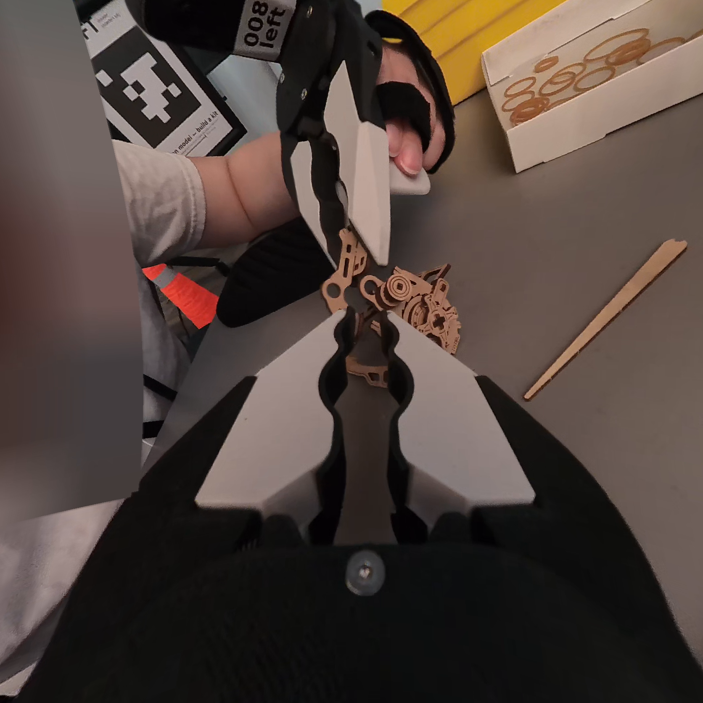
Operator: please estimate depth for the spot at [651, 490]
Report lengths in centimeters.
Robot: 11.3 cm
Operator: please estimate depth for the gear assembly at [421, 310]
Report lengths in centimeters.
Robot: 16.8 cm
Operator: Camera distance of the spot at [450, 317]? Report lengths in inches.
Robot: 6.9 in
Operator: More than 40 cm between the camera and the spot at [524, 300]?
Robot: No
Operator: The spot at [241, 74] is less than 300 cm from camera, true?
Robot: Yes
